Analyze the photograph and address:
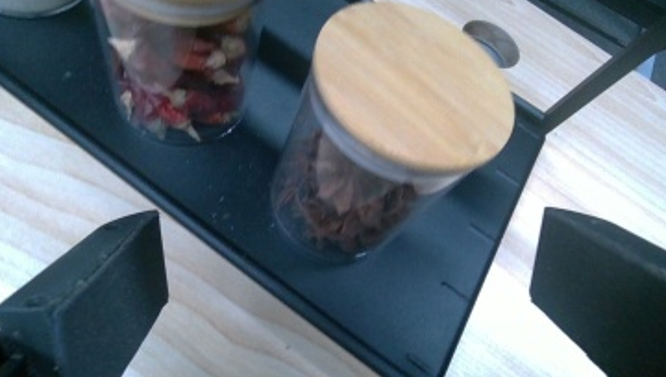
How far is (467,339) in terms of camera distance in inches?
7.93

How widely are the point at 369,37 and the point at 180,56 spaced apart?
6.8cm

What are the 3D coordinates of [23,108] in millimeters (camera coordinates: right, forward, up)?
(-150, 186, 39)

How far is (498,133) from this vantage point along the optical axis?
127mm

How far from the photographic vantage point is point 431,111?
12.3 cm

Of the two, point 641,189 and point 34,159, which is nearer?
point 34,159

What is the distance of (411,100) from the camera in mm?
123

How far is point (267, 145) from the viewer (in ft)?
0.667

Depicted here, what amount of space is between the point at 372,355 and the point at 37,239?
14.9 cm

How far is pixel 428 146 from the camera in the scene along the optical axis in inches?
4.57

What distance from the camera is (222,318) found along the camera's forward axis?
0.171 metres

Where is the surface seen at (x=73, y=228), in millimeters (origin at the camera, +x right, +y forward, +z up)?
(-114, 168, -17)

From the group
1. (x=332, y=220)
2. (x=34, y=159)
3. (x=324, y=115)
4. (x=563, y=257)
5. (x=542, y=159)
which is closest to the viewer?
(x=563, y=257)

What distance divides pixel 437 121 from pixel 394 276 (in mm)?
92

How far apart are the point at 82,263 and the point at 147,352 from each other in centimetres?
11.2

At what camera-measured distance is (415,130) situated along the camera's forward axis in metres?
0.118

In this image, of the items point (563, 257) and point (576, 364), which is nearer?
point (563, 257)

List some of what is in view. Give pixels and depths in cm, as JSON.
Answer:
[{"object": "round metal grommet", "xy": [491, 39], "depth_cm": 33.8}]
